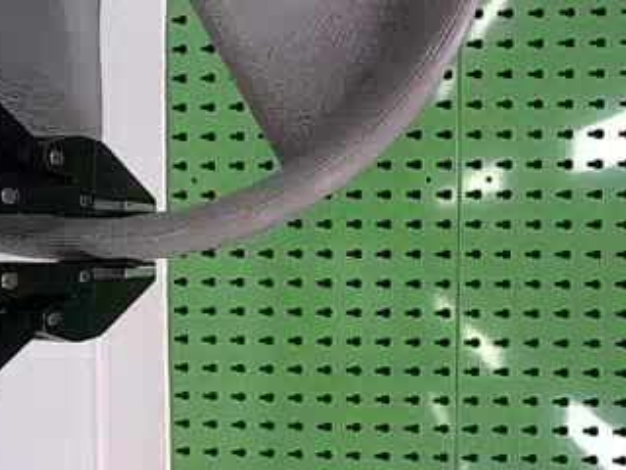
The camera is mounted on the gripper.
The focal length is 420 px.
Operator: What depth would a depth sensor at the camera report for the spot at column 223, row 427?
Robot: It's roughly 73 centimetres from the lens.
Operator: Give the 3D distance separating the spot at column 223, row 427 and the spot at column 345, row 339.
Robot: It comes to 26 centimetres.
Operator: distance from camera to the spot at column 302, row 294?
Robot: 72 centimetres from the camera.
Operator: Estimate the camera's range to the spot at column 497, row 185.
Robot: 70 centimetres or so.
